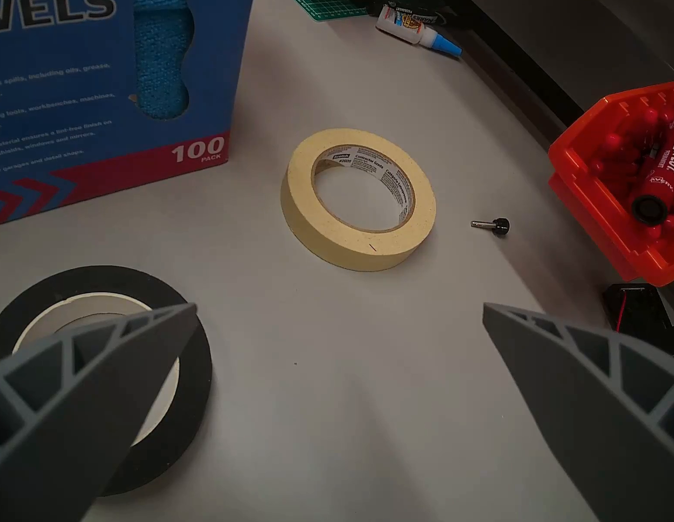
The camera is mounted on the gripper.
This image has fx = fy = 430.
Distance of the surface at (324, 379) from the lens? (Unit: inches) 10.1in.
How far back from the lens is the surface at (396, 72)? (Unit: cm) 43.1cm.
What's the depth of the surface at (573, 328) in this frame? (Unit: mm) 85mm.
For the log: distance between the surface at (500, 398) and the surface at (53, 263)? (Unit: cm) 29.2cm.
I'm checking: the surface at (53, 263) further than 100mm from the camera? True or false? True.
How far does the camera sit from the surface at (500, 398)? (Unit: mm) 283mm.
